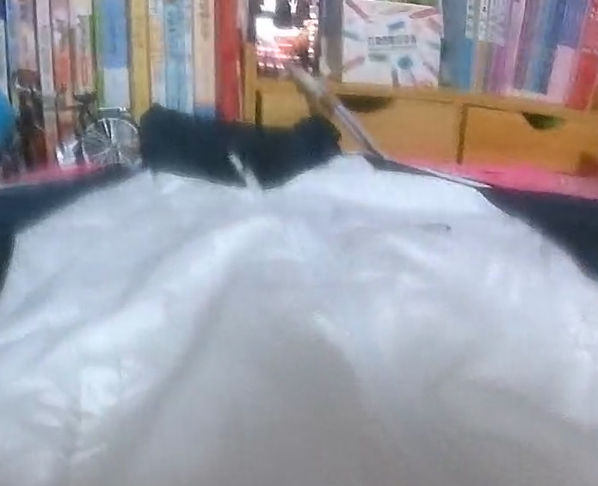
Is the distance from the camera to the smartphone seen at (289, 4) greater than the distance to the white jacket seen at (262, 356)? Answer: Yep
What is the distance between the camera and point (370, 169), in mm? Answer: 577 mm
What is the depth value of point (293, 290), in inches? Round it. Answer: 14 in
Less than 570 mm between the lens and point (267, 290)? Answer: Yep
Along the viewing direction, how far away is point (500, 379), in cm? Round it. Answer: 29 cm
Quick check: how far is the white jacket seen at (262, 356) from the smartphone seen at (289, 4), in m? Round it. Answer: 0.50 m
